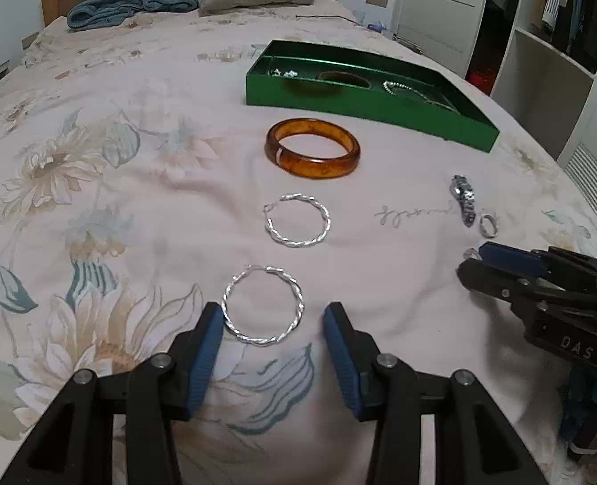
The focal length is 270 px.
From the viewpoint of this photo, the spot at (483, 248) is 16.0 cm away.
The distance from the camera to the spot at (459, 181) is 21.3 cm.
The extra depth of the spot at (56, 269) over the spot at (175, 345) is 2.8 cm.
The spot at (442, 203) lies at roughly 19.1 cm from the camera.
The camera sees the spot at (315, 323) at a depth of 12.4 cm.
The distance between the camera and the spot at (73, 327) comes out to 9.7 cm.
